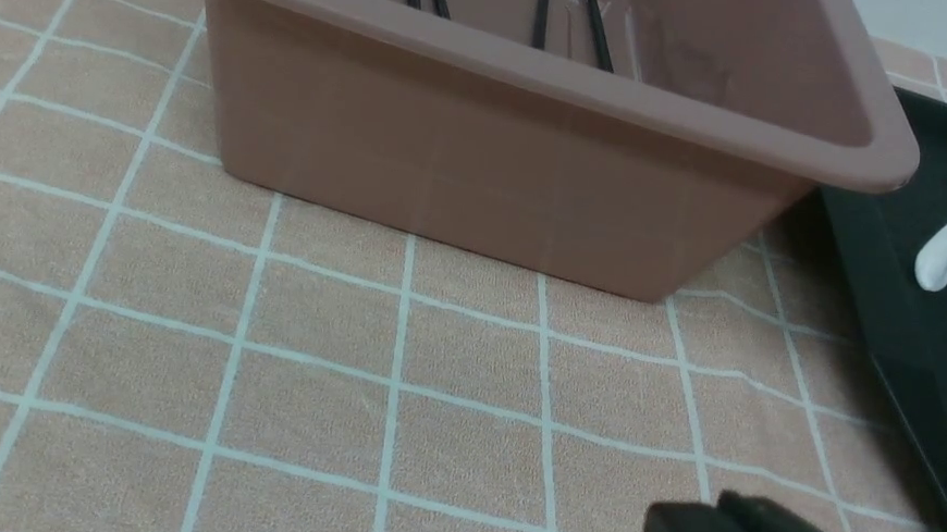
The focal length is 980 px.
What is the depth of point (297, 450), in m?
0.259
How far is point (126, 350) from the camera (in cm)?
26.7
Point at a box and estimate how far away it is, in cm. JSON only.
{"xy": [503, 143], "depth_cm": 28.4}
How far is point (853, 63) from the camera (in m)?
0.307
